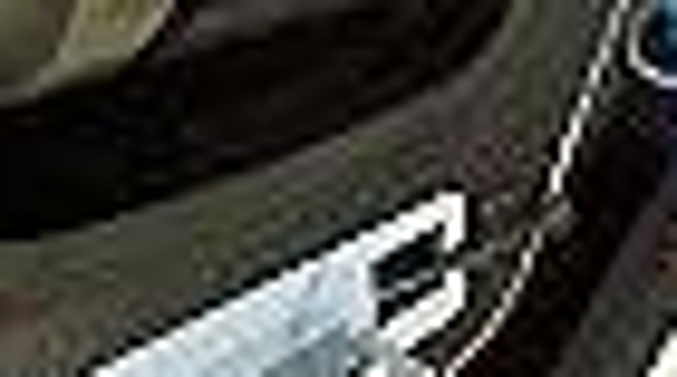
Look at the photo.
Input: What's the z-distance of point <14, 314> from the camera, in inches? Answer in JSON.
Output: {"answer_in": 7.8}
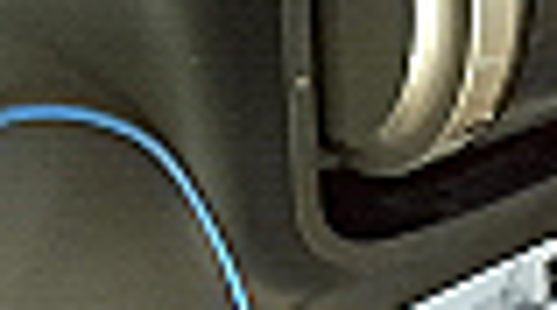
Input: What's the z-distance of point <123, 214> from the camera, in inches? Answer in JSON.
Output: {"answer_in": 8.7}
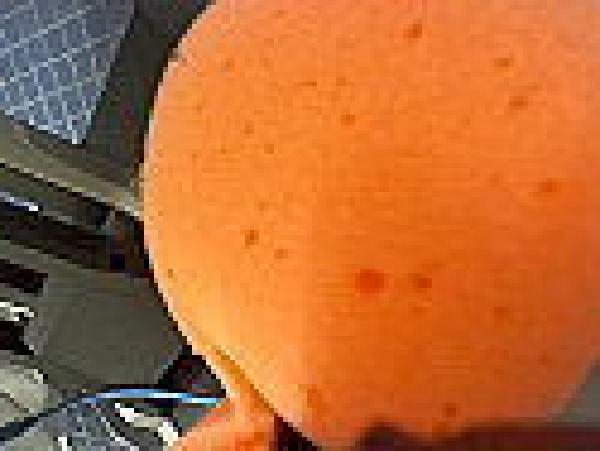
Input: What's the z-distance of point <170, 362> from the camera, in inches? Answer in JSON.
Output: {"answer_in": 9.9}
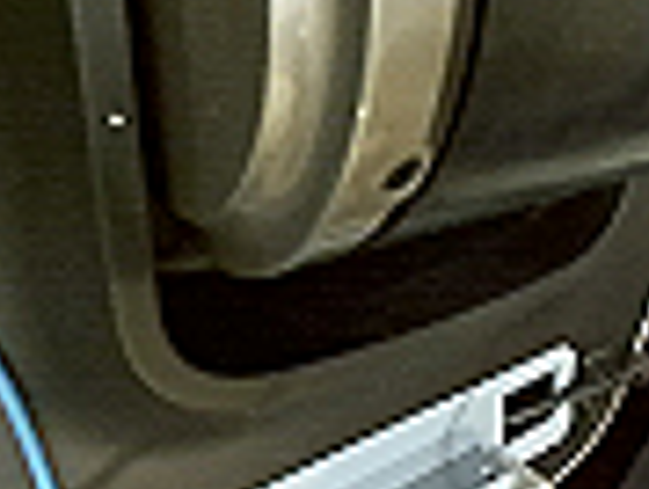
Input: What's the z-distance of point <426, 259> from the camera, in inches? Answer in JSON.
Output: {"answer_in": 9.9}
